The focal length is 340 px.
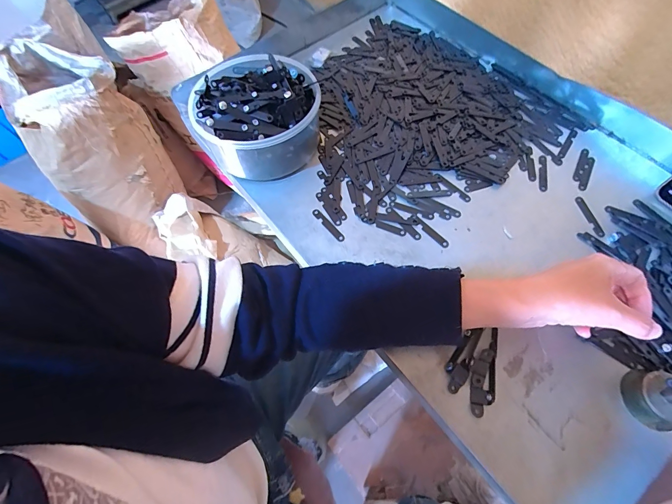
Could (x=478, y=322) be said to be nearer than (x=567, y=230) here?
Yes

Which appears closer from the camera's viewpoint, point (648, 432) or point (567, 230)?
point (648, 432)

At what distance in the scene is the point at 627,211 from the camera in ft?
1.234

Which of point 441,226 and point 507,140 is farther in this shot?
point 507,140

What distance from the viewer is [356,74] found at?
495mm

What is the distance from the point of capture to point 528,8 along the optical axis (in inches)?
42.97

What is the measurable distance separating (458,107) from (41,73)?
4.152ft

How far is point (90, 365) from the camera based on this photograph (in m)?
0.174

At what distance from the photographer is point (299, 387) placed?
53.4 cm

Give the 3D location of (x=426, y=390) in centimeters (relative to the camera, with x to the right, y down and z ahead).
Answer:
(8.2, 12.5, 30.4)

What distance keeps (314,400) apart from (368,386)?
177 millimetres

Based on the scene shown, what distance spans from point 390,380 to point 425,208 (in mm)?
840

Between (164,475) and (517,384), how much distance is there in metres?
0.284

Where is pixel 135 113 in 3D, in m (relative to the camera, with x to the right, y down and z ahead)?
(-0.584, -0.404, 0.980)

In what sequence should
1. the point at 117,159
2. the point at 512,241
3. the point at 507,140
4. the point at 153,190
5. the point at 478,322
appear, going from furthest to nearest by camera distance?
the point at 153,190 > the point at 117,159 > the point at 507,140 > the point at 512,241 > the point at 478,322

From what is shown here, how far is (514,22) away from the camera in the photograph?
1173 millimetres

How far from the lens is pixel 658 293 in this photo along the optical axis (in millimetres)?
328

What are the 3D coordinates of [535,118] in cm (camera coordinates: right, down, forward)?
(26.1, -17.5, 43.9)

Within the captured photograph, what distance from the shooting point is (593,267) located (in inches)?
10.54

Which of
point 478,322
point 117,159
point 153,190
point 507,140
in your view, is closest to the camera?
point 478,322

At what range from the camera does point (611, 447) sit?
27.4 cm

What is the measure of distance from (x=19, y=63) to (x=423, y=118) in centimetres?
125.2
